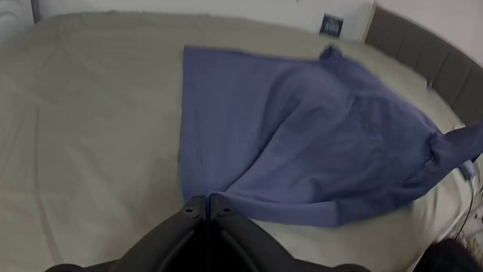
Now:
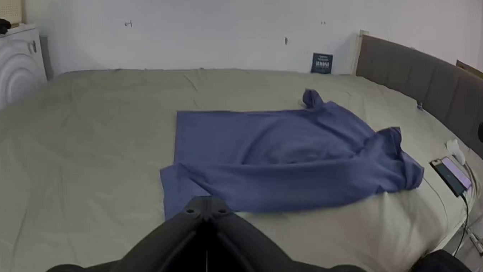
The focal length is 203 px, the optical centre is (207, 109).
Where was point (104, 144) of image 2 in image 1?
[93, 81]
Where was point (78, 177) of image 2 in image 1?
[58, 120]
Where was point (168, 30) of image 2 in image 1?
out of view
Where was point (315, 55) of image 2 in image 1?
[326, 17]
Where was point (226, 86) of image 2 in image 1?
[235, 32]
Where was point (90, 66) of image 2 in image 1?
[83, 9]
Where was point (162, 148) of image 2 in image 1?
[165, 86]
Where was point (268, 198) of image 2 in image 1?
[299, 151]
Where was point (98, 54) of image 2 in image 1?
out of view
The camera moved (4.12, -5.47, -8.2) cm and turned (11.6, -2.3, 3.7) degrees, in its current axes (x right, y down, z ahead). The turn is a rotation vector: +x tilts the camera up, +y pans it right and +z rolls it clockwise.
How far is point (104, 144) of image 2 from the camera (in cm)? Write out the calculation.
Match in image 1: (93, 81)
Lens distortion: too large to triangulate
Depth by eye: about 46.5 cm
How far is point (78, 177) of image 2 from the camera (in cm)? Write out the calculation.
Match in image 1: (58, 120)
Lens distortion: too large to triangulate
Depth by eye: about 35.6 cm
